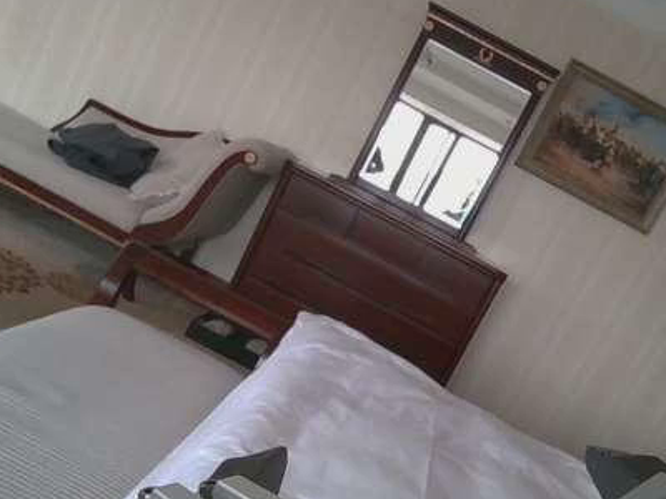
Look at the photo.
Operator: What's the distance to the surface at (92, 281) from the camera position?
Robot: The camera is separated from the surface at (92, 281) by 2.97 m.
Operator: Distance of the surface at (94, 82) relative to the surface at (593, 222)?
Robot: From the surface at (593, 222) to the surface at (94, 82) it is 2.76 m.
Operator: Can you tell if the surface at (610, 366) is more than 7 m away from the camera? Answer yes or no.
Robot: No
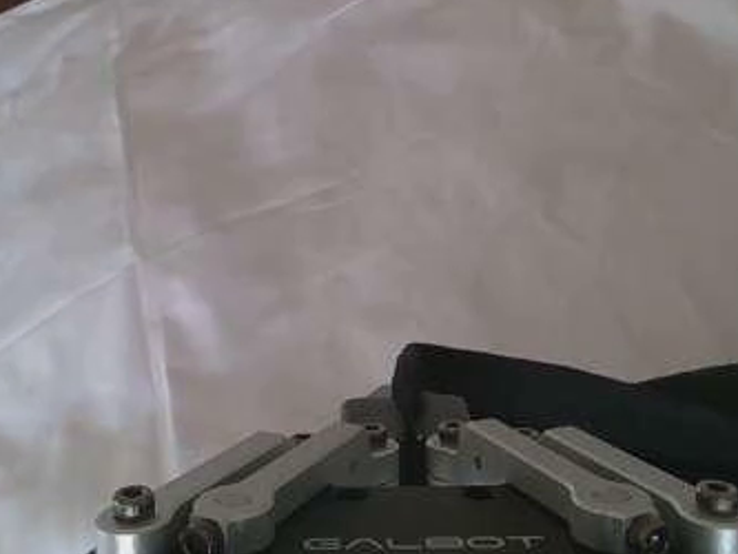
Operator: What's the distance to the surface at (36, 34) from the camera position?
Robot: The camera is separated from the surface at (36, 34) by 1.07 m.
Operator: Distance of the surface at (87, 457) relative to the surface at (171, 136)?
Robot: From the surface at (171, 136) to the surface at (87, 457) it is 0.32 m.
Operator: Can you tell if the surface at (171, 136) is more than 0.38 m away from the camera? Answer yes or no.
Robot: Yes
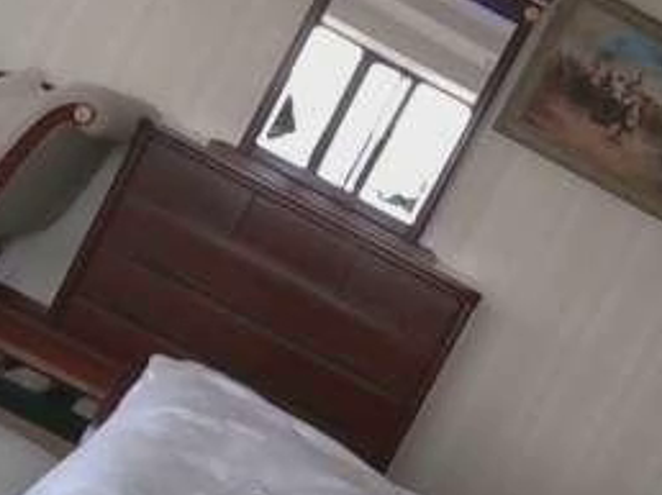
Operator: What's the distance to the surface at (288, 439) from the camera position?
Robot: The camera is separated from the surface at (288, 439) by 1.56 m.
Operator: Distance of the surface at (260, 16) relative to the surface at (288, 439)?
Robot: From the surface at (288, 439) to the surface at (260, 16) it is 2.28 m.
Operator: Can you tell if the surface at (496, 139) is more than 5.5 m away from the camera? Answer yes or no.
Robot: No
